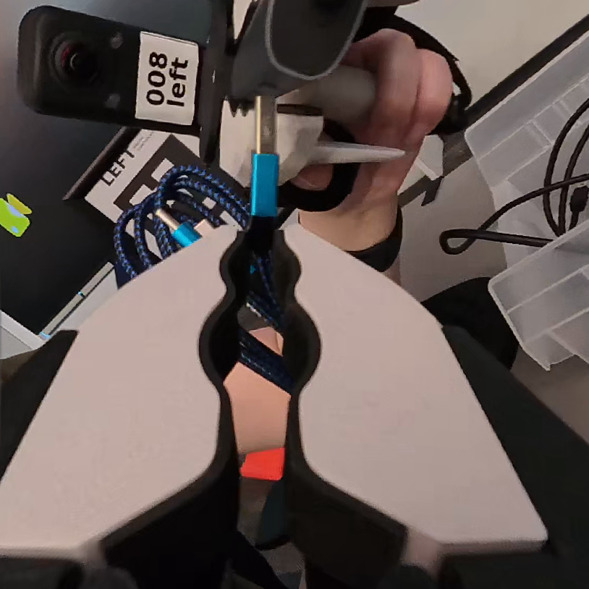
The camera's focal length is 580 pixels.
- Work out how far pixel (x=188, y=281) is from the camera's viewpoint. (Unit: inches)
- approximately 4.2 inches
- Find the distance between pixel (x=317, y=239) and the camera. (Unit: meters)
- approximately 0.121 meters
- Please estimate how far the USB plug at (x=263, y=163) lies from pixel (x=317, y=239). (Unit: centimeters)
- approximately 2.3 centimeters
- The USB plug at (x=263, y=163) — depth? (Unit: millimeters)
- approximately 129 millimeters
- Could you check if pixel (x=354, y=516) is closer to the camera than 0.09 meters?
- yes
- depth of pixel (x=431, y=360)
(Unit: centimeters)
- approximately 9.1 centimeters
